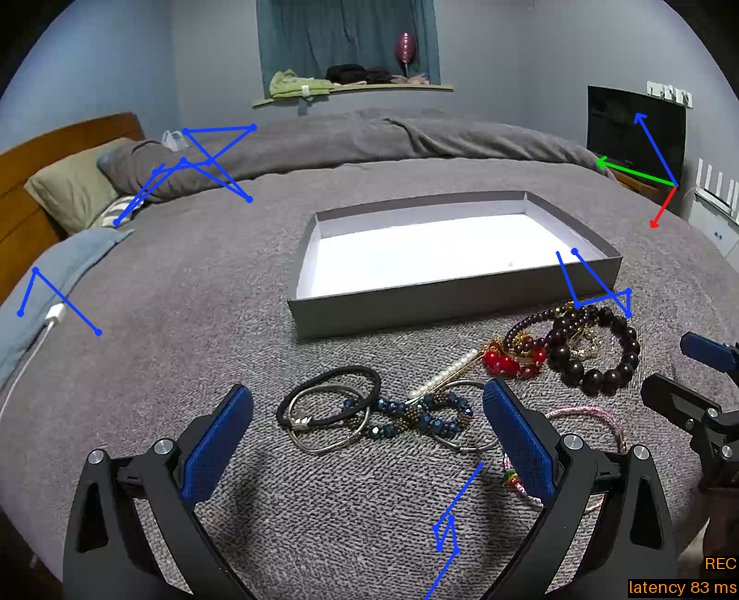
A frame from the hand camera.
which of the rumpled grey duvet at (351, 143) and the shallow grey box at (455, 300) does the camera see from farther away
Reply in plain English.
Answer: Of the rumpled grey duvet at (351, 143) and the shallow grey box at (455, 300), the more remote from the camera is the rumpled grey duvet.
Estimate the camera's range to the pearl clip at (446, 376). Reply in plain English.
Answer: In camera coordinates, the pearl clip at (446, 376) has a depth of 15.9 centimetres.
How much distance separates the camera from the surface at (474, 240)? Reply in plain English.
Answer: Measured from the camera, the surface at (474, 240) is 29.6 centimetres away.
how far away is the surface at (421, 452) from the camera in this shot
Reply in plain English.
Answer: From the viewpoint of this photo, the surface at (421, 452) is 12.3 centimetres away.
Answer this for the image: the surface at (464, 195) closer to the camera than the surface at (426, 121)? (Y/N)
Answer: Y
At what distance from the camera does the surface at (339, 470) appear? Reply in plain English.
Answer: The depth of the surface at (339, 470) is 11.8 centimetres.
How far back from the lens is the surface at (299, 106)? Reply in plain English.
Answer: The z-distance from the camera to the surface at (299, 106) is 176.4 centimetres.
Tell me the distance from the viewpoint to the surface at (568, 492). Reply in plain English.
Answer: The surface at (568, 492) is at a depth of 4.4 centimetres.
